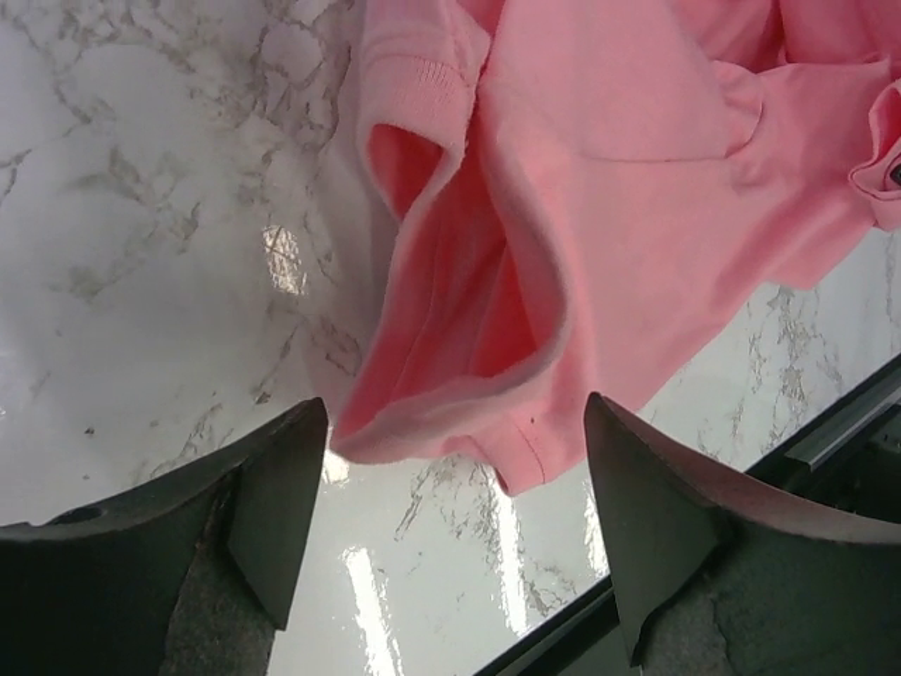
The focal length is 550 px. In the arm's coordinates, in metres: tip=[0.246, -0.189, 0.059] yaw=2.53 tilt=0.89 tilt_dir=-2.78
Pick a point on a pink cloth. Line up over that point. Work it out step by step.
Pink cloth: at (596, 169)
Spot straight below the gripper: (431, 400)
Error right in the image ≈ 0.071 m
Error up in the image ≈ 0.068 m
Image right, in the arm's axes = (cos(yaw), sin(yaw)) = (cos(2.53), sin(2.53)) = (-0.819, 0.574)
Image up, in the arm's axes = (-sin(yaw), cos(yaw)) = (-0.574, -0.819)
Move = error right · image right + error up · image up = 0.071 · (-0.819, 0.574) + 0.068 · (-0.574, -0.819) = (-0.097, -0.015) m
Goal = tip + move = (0.246, -0.189) + (-0.097, -0.015) = (0.149, -0.204) m
Distance to move = √((-0.097)² + (-0.015)²) = 0.098 m
Lined up before moving (within 0.02 m)? 0.098 ≥ 0.02, so no
